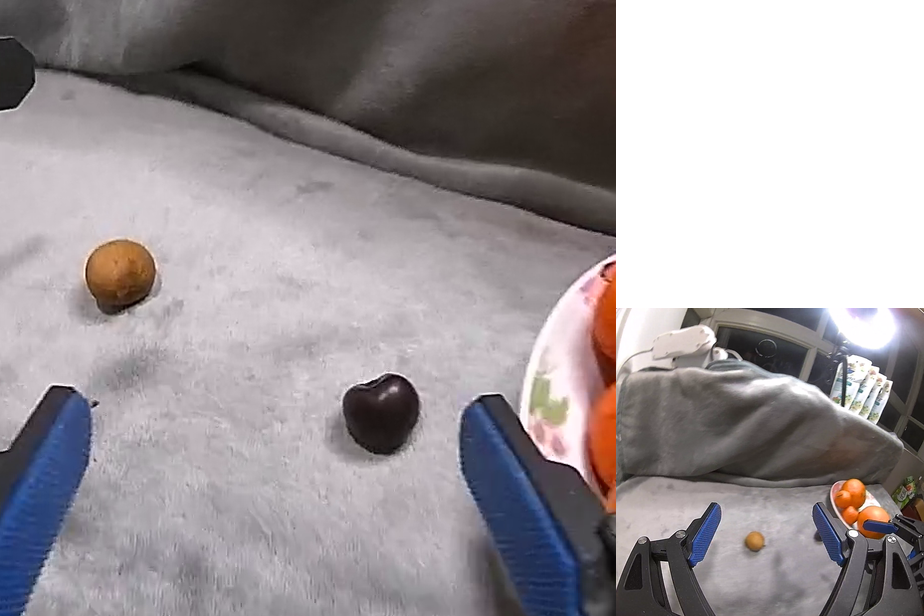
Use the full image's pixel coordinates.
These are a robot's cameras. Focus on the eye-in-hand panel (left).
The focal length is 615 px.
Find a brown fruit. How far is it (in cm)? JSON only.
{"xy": [119, 273], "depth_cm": 23.6}
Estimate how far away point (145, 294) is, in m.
0.248
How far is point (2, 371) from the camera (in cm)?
22.8
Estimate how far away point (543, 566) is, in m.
0.070
